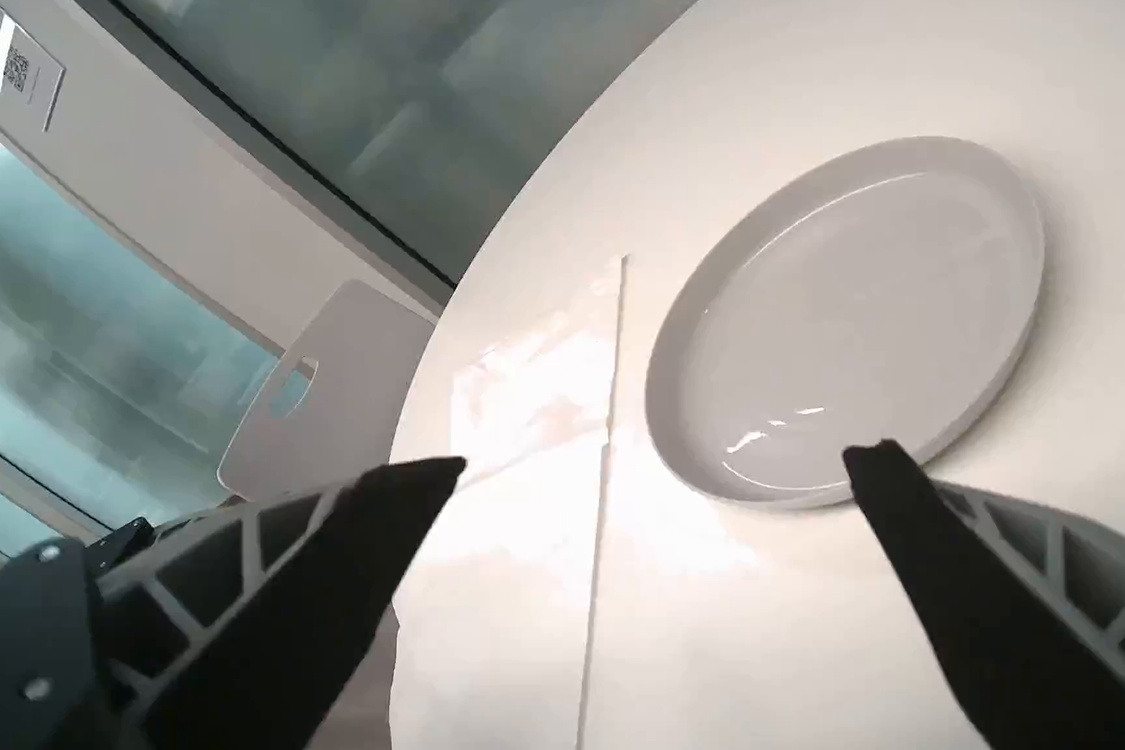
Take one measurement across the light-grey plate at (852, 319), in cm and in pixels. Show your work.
True span ≈ 17.8 cm
Edge pixels: (680, 478), (1021, 178)
Apparent span = sqrt((1021 - 680)^2 + (478 - 178)^2) = 454 px
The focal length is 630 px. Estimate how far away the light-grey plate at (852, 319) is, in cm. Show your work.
Depth = focal length * true span / apparent span = 630 * 17.8 / 454 = 24.7 cm
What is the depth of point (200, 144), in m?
1.129
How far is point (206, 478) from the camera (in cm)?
242.6
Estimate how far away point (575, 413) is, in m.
0.376
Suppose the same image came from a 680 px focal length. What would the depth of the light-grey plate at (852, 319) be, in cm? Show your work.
Depth = focal length * true span / apparent span = 680 * 17.8 / 454 = 26.7 cm
